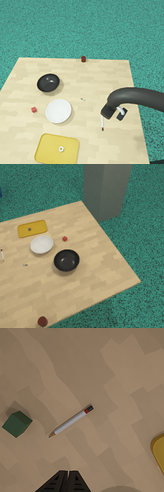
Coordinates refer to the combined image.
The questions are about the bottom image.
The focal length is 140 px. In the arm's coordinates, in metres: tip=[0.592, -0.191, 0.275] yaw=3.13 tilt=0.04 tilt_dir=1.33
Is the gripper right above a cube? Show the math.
Cube: at (17, 423)
Spot straight below the gripper: (81, 410)
Offset right in the picture ≈ -0.144 m
Offset up in the picture ≈ -0.026 m
Picture right, in the arm's axes = (cos(yaw), sin(yaw)) = (cos(3.13), sin(3.13)) = (-1.000, 0.012)
Picture up, in the arm's axes = (-sin(yaw), cos(yaw)) = (-0.012, -1.000)
Move = offset right * picture right + offset up * picture up = -0.144 * (-1.000, 0.012) + (-0.026) * (-0.012, -1.000) = (0.144, 0.024) m
New position = tip + move = (0.592, -0.191) + (0.144, 0.024) = (0.736, -0.167) m
Distance to move = sqrt(0.144^2 + 0.024^2) = 0.146 m
Lined up (within 0.02 m)? 0.146 >= 0.02, so no
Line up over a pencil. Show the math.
Pencil: at (72, 420)
Spot straight below the gripper: (81, 410)
Offset right in the picture ≈ -0.023 m
Offset up in the picture ≈ -0.025 m
Picture right, in the arm's axes = (cos(yaw), sin(yaw)) = (cos(3.13), sin(3.13)) = (-1.000, 0.012)
Picture up, in the arm's axes = (-sin(yaw), cos(yaw)) = (-0.012, -1.000)
Move = offset right * picture right + offset up * picture up = -0.023 * (-1.000, 0.012) + (-0.025) * (-0.012, -1.000) = (0.023, 0.025) m
New position = tip + move = (0.592, -0.191) + (0.023, 0.025) = (0.615, -0.166) m
Distance to move = sqrt(0.023^2 + 0.025^2) = 0.034 m
Lined up before moving (within 0.02 m)? 0.034 >= 0.02, so no
